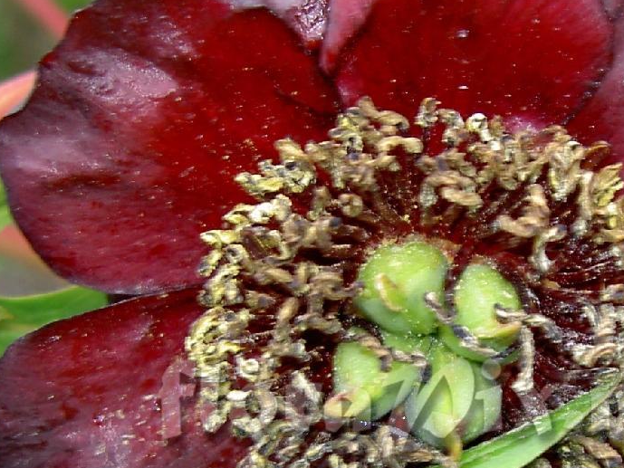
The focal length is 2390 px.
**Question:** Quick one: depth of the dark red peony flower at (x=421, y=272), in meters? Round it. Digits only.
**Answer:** 0.19

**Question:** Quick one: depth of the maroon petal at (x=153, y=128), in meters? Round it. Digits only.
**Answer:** 0.18

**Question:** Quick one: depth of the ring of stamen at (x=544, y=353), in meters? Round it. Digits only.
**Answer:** 0.19

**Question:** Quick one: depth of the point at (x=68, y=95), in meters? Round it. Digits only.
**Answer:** 0.18

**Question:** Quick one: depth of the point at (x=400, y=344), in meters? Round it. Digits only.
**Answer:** 0.19

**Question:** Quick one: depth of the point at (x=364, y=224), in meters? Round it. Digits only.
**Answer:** 0.19

